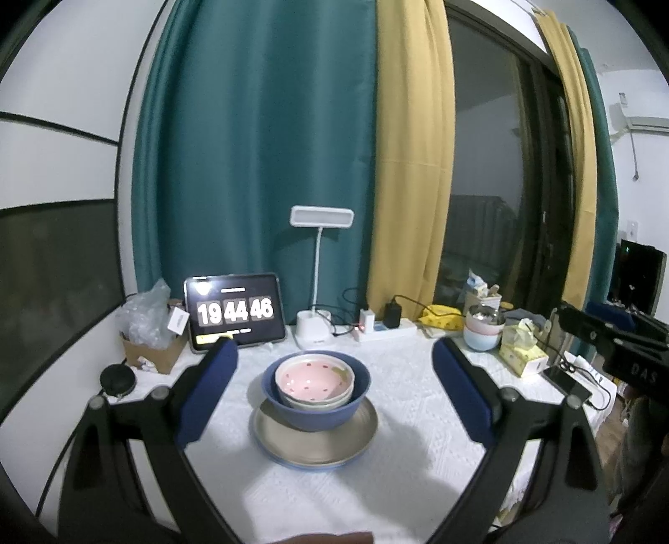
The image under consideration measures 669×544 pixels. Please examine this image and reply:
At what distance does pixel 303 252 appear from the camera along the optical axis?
0.667m

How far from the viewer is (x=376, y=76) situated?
1.901ft

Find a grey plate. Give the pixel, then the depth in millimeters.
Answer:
(316, 440), 340 millimeters

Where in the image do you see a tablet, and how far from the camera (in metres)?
(235,312), 0.595 metres

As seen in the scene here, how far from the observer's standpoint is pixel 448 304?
107.4cm

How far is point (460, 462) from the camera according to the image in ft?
0.930

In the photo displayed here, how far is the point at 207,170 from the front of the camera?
0.556 metres

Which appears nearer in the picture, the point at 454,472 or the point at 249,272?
the point at 454,472

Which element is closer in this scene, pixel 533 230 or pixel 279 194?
pixel 279 194

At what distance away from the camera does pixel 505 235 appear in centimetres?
126.8

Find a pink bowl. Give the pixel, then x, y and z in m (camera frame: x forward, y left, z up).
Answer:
(315, 377), at (0.418, 0.030, -0.185)

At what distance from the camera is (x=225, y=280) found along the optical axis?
603mm

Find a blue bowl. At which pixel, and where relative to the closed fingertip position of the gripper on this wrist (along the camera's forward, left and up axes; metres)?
(317,412), offset (0.166, 0.020, -0.150)

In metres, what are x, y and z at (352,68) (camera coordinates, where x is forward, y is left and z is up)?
(0.560, -0.057, 0.573)

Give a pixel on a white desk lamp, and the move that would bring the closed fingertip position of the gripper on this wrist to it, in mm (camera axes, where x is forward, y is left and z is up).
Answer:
(321, 218), offset (463, 26, 157)

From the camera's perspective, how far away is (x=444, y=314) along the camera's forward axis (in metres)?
0.700

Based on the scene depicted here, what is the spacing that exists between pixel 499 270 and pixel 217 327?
151.7 centimetres

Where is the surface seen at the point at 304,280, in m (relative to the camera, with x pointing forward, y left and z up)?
(0.691, 0.075, -0.026)

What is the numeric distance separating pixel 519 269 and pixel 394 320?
3.486ft

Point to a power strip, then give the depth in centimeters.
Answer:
(387,332), 69.8 centimeters

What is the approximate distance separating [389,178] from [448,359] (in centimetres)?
61.6

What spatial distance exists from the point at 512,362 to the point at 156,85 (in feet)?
3.706

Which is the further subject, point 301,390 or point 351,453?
point 301,390
